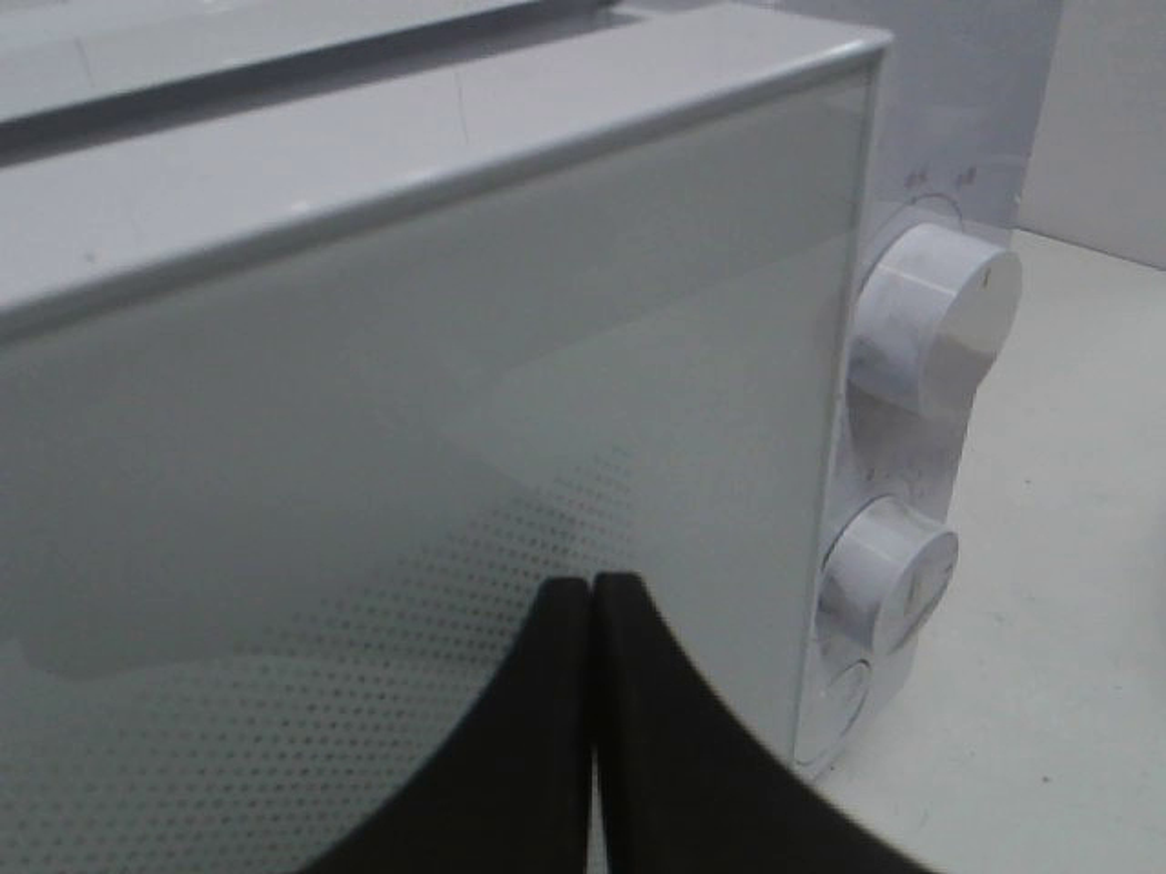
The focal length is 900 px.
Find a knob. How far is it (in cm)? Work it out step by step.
Location: (940, 292)
Edge pixels: (897, 403), (967, 235)
Apparent span = √((967 − 897)² + (403 − 235)²) = 182 px
Actual span ≈ 3.7 cm
Distance from the camera = focal length × actual span / apparent span = 900 × 3.7 / 182 = 18.3 cm
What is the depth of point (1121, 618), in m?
0.344
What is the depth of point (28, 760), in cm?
8.4
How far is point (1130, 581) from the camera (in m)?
0.358
